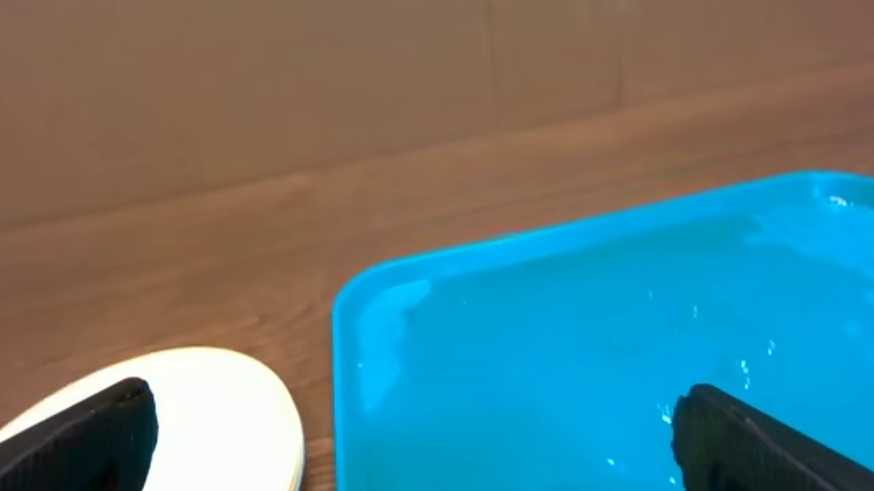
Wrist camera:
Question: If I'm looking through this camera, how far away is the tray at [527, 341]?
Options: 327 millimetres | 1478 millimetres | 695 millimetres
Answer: 327 millimetres

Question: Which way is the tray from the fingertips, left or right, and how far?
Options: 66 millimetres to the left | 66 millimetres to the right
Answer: 66 millimetres to the right

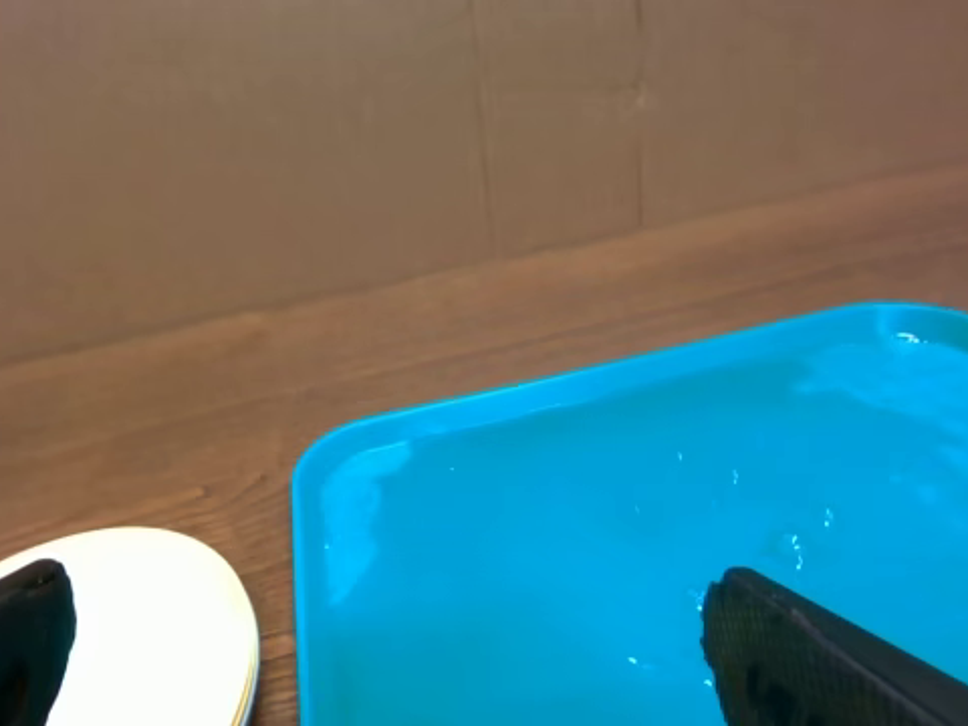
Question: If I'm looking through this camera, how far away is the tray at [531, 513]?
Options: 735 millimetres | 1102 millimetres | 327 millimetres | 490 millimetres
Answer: 327 millimetres

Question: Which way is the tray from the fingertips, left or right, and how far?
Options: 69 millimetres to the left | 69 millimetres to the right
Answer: 69 millimetres to the right

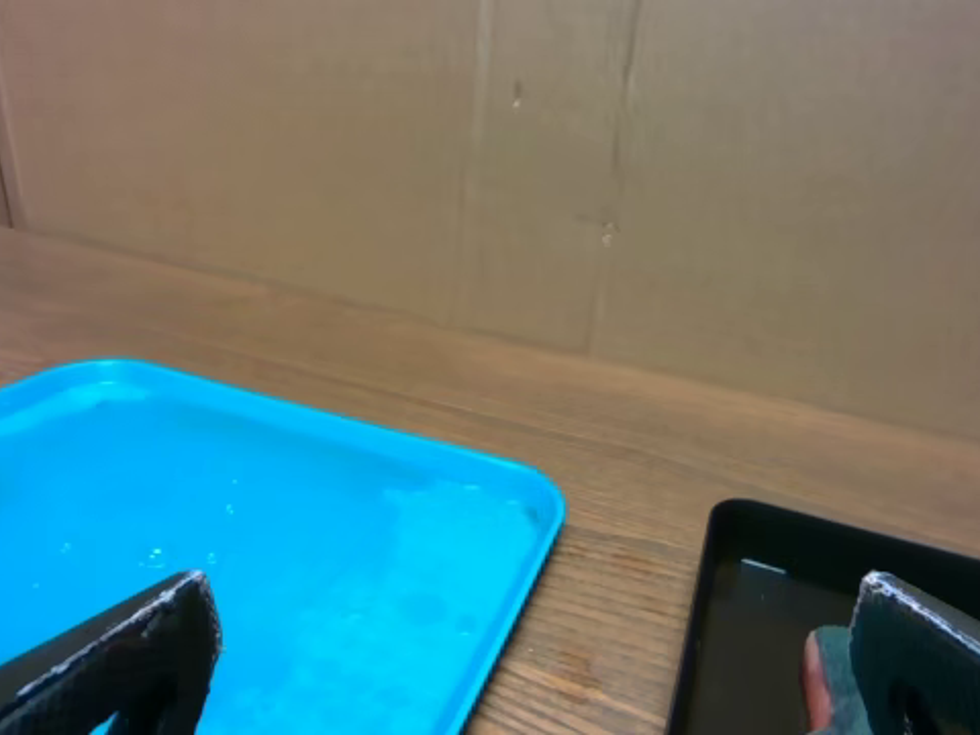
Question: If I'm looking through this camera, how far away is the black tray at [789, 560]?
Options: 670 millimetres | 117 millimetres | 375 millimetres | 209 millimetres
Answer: 375 millimetres

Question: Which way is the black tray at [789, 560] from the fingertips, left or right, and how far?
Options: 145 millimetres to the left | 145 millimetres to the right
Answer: 145 millimetres to the right

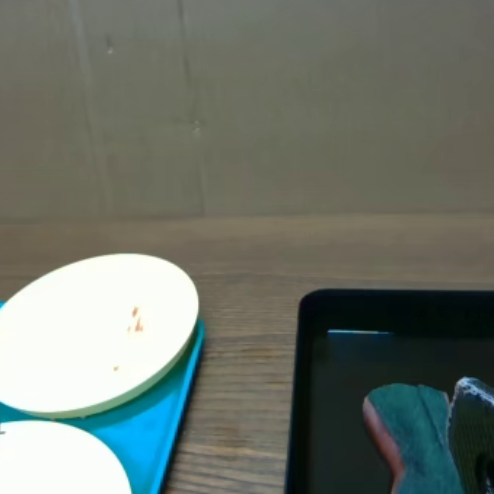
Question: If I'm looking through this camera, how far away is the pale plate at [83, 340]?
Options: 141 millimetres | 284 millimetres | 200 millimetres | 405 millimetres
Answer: 405 millimetres

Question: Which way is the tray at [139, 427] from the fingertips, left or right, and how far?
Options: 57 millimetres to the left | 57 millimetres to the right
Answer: 57 millimetres to the left

